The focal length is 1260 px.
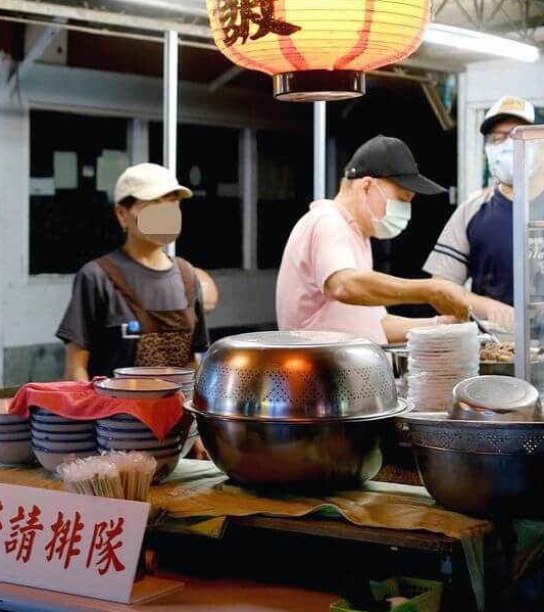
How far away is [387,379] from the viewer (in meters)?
3.62

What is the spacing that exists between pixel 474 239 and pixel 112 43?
22.2 ft

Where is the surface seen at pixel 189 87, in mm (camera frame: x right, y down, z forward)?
(-982, -2596, 14827)

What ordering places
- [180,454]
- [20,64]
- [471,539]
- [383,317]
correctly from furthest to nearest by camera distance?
1. [20,64]
2. [383,317]
3. [180,454]
4. [471,539]

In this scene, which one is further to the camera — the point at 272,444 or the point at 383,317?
the point at 383,317

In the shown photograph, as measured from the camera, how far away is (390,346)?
7422 millimetres

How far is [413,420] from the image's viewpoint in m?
3.34

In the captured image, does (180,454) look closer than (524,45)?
Yes

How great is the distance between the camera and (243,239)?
53.3 feet

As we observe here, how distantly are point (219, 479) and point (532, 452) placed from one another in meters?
1.07

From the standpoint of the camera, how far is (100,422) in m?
3.88

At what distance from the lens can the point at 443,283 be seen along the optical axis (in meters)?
6.57

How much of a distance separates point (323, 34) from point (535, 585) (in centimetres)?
163

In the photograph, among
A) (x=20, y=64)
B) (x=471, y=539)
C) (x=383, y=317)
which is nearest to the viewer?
(x=471, y=539)

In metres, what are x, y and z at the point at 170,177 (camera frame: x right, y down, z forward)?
(-0.53, -0.68, 6.61)

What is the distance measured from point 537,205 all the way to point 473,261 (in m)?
0.64

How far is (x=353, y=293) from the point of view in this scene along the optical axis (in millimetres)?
5897

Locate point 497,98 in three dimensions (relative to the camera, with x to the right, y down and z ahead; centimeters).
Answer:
(273, -251, 1528)

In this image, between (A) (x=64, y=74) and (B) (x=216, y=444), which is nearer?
(B) (x=216, y=444)

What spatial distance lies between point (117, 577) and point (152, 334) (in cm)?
306

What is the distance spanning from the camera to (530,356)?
632cm

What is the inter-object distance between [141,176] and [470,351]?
8.86ft

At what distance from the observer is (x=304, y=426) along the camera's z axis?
136 inches
